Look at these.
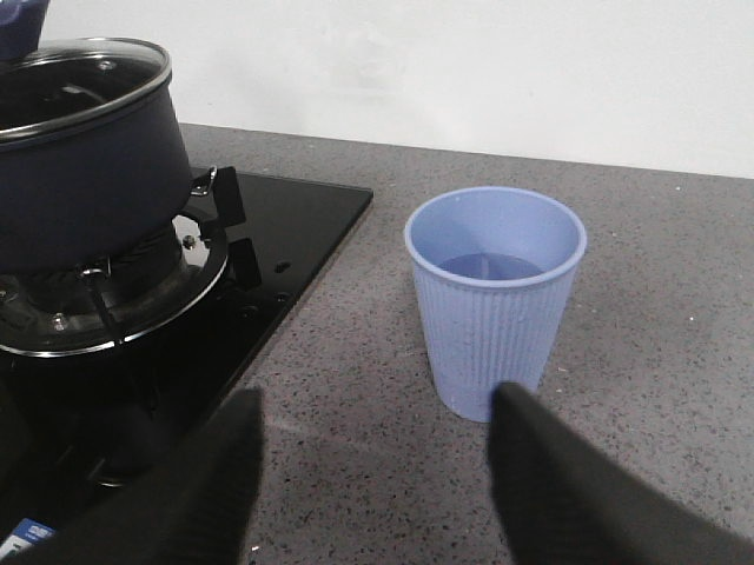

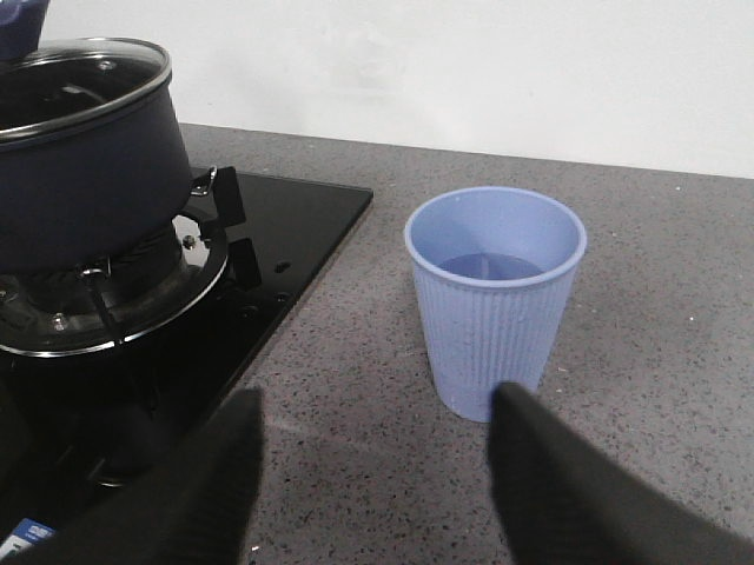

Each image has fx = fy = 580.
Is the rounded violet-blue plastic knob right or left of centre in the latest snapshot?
left
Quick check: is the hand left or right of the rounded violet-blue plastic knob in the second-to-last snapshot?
right
